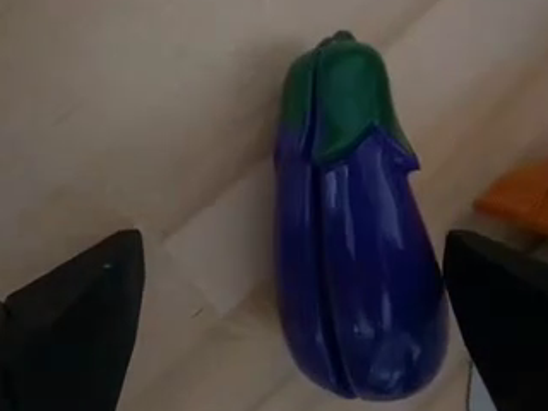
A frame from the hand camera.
The eggplant: does the gripper go up or down in its camera picture to point straight at it? Format: JSON
Answer: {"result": "up"}
how far is the eggplant off the gripper centerline, left or right in inches? Format: JSON Use signs: + is left.
Answer: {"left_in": -0.3}
